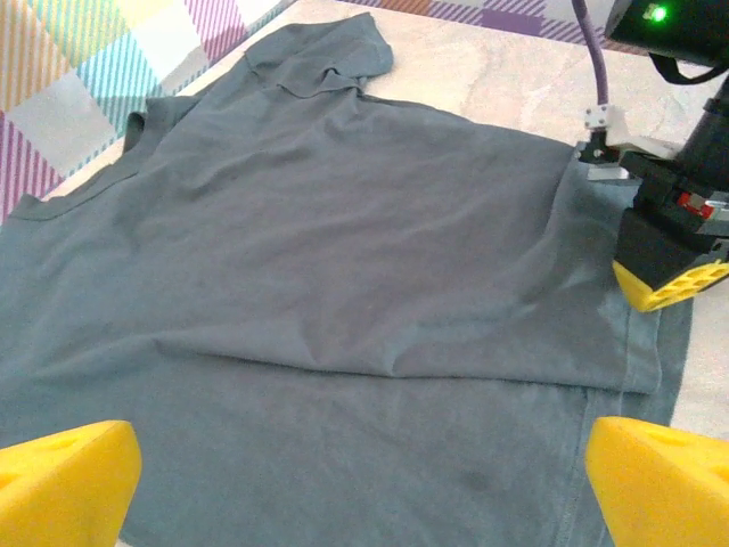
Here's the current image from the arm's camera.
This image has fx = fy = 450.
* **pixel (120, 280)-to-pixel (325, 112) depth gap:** 11.2 cm
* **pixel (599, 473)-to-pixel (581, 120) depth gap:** 37.1 cm
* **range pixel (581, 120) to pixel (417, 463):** 38.4 cm
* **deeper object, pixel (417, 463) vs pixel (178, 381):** pixel (178, 381)
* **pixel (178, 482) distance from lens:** 29.9 cm
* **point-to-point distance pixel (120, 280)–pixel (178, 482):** 19.9 cm
